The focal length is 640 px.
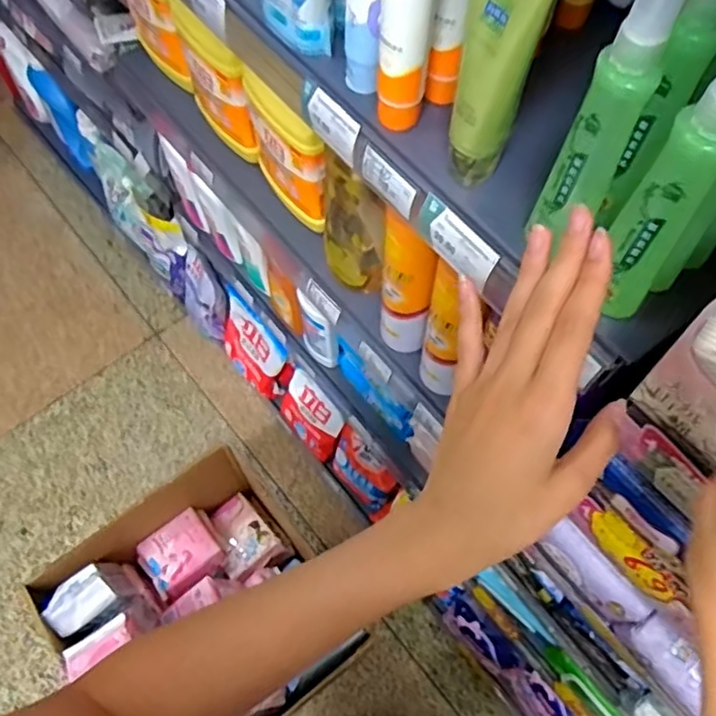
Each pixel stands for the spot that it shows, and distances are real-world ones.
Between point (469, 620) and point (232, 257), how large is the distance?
2.685 feet

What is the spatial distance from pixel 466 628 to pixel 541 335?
1.021 m

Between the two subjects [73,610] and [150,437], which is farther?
[150,437]

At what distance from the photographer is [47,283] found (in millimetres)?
1793

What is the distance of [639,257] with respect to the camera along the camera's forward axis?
1.259ft

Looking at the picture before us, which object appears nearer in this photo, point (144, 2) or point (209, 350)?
point (144, 2)

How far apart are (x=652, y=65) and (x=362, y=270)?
48.4cm

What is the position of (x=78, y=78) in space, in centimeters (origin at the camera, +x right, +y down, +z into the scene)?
(-54.0, -52.5, 128.9)

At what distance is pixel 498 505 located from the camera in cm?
29.3

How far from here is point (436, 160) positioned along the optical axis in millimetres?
509

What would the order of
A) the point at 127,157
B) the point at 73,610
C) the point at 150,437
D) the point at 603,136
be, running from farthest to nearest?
the point at 150,437
the point at 127,157
the point at 73,610
the point at 603,136

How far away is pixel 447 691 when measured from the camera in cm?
132.0

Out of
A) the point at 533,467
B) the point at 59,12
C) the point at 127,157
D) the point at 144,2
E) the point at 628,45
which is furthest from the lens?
the point at 127,157

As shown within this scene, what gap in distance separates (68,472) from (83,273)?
571 millimetres

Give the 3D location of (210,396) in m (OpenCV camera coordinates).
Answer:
(-0.385, 0.110, 1.643)

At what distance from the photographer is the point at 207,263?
4.616 ft

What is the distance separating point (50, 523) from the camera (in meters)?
1.458

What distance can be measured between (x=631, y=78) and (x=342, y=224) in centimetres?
44.9

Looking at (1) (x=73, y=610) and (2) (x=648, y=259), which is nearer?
(2) (x=648, y=259)

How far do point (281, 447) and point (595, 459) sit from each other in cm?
135.4

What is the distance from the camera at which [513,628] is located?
1.052 metres

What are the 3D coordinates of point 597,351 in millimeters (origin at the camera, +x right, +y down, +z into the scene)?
(163, -1, 441)

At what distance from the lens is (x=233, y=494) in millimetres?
1032
